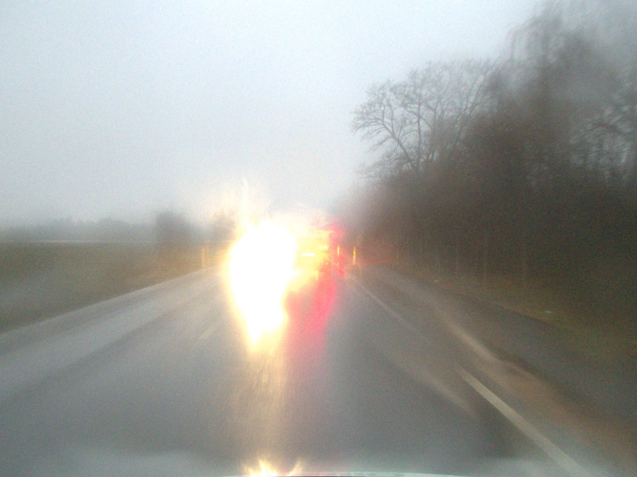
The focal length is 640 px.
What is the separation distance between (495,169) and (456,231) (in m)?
9.34

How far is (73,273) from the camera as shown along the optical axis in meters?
41.8

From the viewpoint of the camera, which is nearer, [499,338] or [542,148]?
[499,338]

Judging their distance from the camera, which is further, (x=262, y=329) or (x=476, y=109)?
(x=476, y=109)

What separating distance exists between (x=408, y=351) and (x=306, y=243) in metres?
15.2

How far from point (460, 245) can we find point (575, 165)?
698 inches

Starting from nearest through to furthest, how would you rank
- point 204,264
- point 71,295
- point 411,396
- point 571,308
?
point 411,396
point 571,308
point 71,295
point 204,264

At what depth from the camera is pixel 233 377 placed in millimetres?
7159

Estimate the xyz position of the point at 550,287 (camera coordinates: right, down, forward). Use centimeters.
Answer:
(755, 152, 2093)

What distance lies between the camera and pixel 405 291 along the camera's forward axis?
19.1 m

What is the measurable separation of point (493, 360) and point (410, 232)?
123 ft

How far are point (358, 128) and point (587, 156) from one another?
19.5 meters

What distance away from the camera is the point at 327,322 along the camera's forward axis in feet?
77.8

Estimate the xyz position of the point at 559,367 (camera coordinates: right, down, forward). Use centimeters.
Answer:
(316, 162, 845)

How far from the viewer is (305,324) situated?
23.6 m

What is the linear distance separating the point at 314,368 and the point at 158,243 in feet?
134

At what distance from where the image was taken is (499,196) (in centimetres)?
2439

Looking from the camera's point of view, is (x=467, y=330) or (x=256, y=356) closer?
(x=256, y=356)

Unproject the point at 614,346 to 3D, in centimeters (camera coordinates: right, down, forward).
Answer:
(502, 176, 1090)

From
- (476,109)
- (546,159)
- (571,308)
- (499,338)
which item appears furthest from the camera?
(476,109)

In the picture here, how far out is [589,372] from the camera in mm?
8470

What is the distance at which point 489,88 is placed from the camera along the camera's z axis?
2542cm

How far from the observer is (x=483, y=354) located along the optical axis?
30.4ft
